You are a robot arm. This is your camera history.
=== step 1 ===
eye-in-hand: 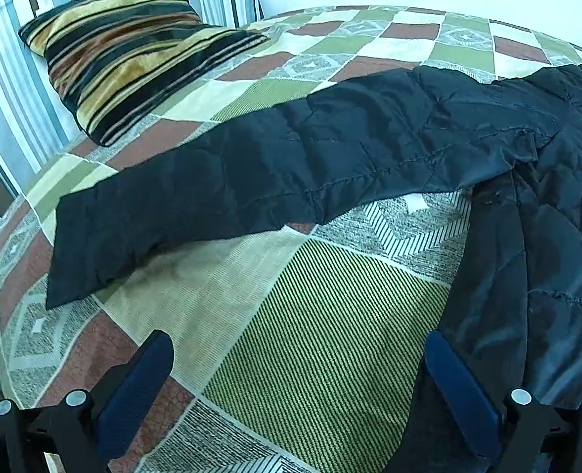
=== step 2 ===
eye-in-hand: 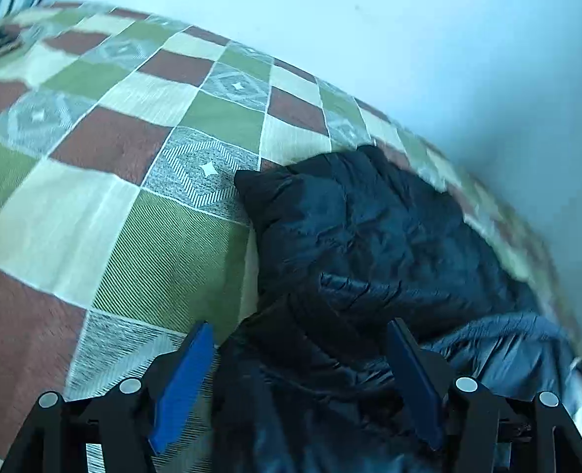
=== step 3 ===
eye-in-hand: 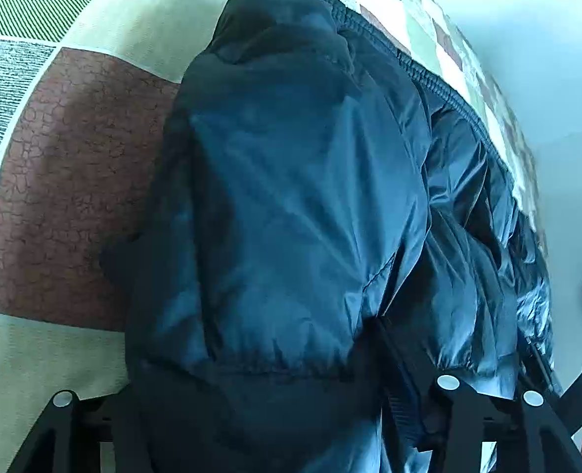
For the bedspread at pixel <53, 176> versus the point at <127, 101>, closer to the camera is the bedspread at pixel <53, 176>.
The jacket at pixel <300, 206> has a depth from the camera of 8 centimetres.
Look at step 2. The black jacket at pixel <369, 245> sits 27 centimetres from the camera.
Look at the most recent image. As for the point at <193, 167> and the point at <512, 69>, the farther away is the point at <512, 69>.
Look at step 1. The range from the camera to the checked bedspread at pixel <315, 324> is 14 centimetres.
